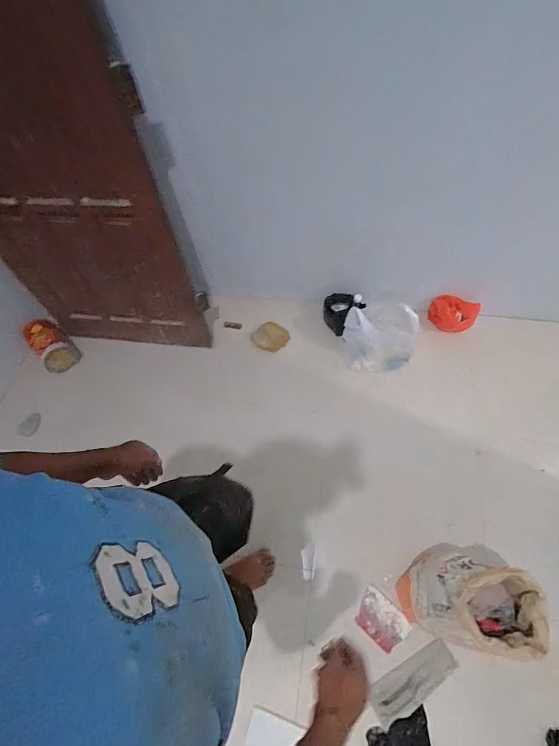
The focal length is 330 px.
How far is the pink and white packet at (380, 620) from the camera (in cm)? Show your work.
Edges: (362, 594), (406, 637)
Actual size ≈ 21.1 cm
Size in pixels = √((406 − 362)² + (637 − 594)²) = 62 px
Distance from the camera = focal length × actual size / size in pixels = 330 × 21.1 / 62 = 112.3 cm
